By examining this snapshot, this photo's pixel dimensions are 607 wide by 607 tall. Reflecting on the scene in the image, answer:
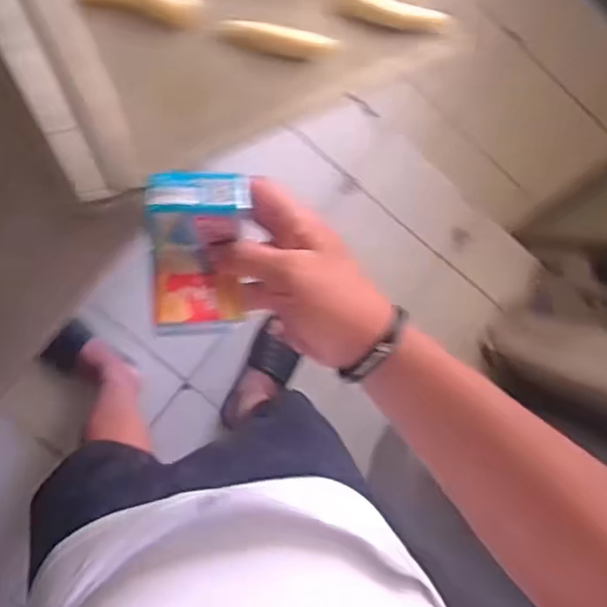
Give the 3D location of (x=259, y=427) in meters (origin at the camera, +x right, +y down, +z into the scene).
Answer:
(-0.063, 0.142, 0.771)

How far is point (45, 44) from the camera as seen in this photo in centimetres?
43.9

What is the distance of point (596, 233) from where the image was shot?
185.4cm

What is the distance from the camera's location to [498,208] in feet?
6.222

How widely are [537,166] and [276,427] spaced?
1337mm

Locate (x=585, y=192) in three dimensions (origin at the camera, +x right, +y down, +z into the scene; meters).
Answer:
(0.726, -0.321, 1.783)

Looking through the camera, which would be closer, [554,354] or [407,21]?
[407,21]

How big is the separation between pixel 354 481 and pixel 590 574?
1.314ft

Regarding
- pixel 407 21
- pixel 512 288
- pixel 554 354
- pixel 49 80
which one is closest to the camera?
pixel 49 80

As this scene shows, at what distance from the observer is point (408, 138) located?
149.6cm

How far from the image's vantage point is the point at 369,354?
15.32 inches

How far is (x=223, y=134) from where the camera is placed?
0.560 metres

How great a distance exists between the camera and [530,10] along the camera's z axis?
1.783 meters

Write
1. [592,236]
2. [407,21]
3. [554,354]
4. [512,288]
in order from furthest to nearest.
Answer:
[592,236] → [512,288] → [554,354] → [407,21]

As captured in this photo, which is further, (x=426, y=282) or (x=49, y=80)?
(x=426, y=282)

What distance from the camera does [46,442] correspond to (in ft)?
3.733

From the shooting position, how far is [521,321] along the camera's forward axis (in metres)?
1.513

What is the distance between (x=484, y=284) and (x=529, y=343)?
0.165m

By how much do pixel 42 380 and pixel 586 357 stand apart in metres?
1.058

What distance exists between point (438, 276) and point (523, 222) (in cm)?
46.5

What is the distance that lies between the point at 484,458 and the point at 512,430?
25mm

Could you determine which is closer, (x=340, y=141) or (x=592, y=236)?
(x=340, y=141)

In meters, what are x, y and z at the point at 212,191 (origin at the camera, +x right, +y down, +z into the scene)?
(-0.057, -0.070, 0.360)
